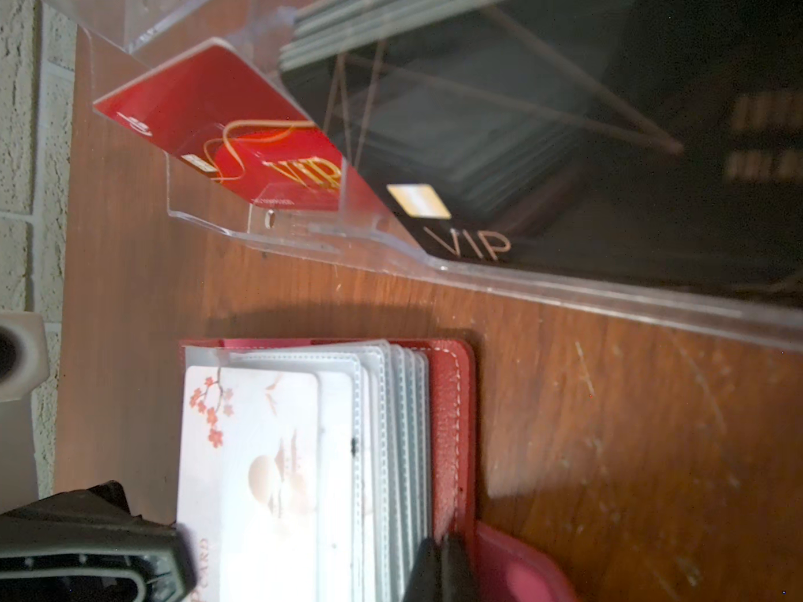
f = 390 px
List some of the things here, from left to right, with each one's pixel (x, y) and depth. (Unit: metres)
- red VIP card: [207, 108], 0.088 m
- red card holder: [452, 371], 0.095 m

